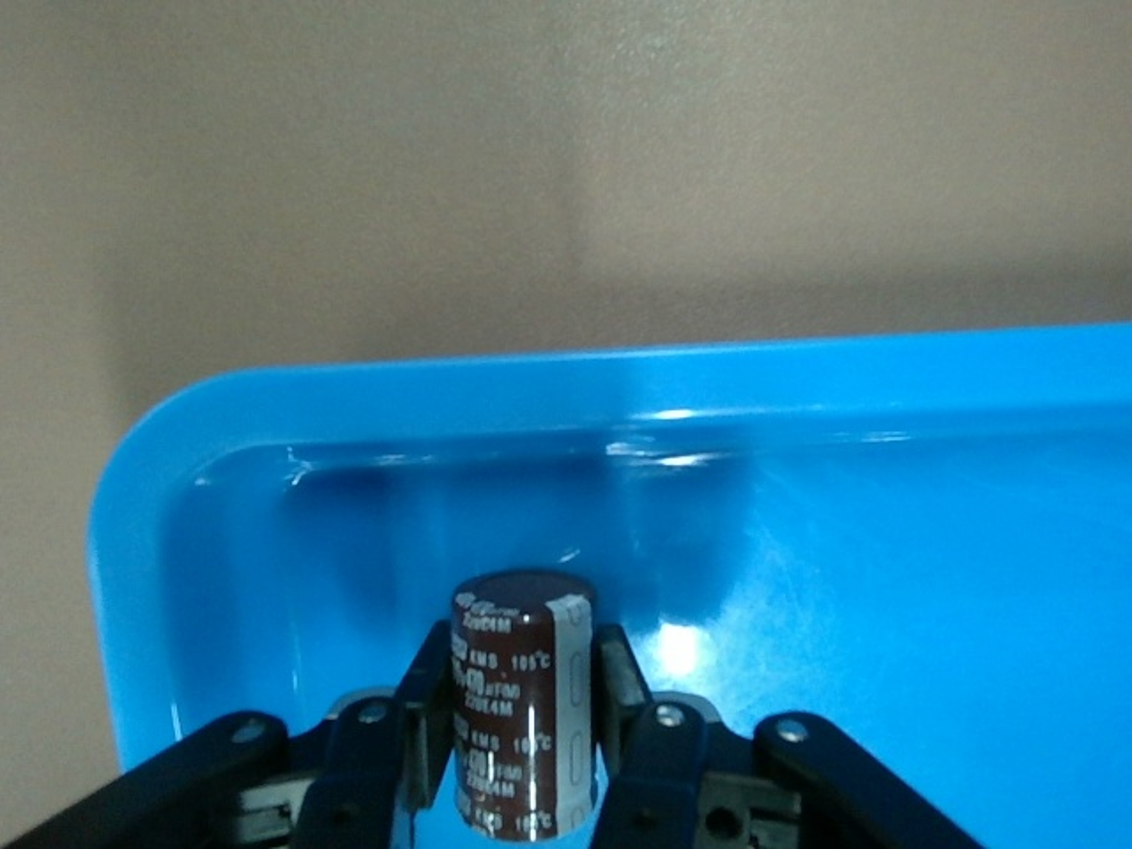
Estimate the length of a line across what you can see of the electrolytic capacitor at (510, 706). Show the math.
Actual size ~ 2.7 cm
Edges: (455, 706), (591, 706)
Size in pixels = 591 - 455 = 136 px
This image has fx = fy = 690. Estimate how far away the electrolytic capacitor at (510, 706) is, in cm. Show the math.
Distance from the camera = focal length * actual size / size in pixels = 690 * 2.7 / 136 = 13.7 cm
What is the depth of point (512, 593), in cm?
13.9
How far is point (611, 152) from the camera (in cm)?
14.3
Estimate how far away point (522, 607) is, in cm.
13.1
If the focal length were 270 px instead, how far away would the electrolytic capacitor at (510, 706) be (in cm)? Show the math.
Distance from the camera = focal length * actual size / size in pixels = 270 * 2.7 / 136 = 5.4 cm
